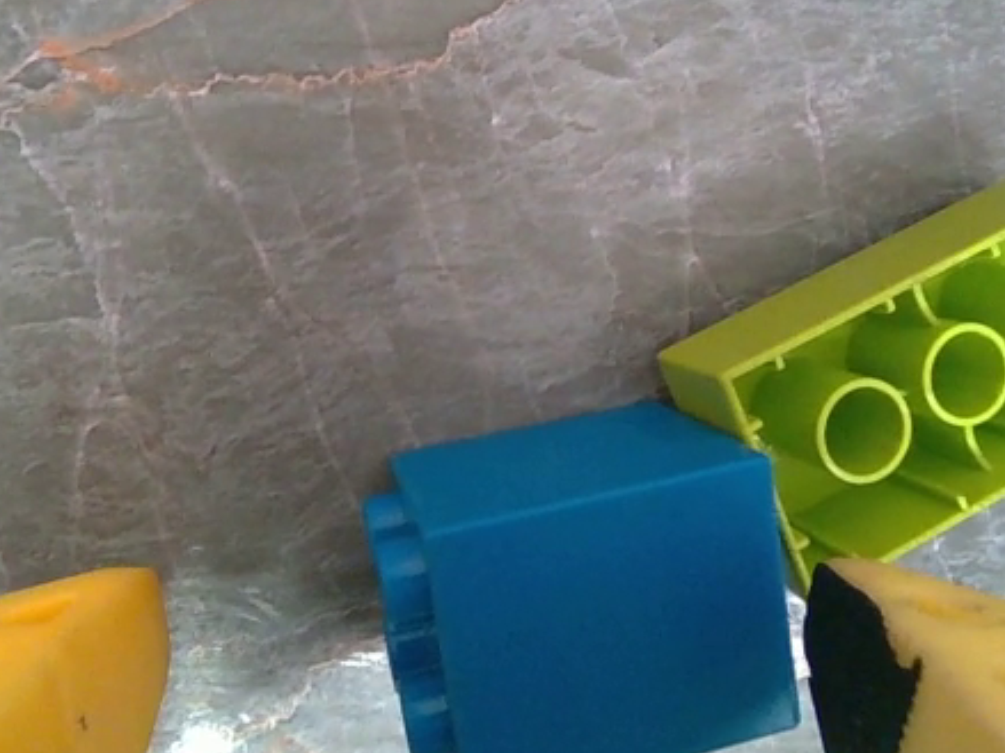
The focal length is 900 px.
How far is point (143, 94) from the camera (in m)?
0.112
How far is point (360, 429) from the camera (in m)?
0.119
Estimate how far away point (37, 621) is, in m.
0.080
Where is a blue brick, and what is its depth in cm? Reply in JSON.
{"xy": [580, 628], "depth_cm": 9.3}
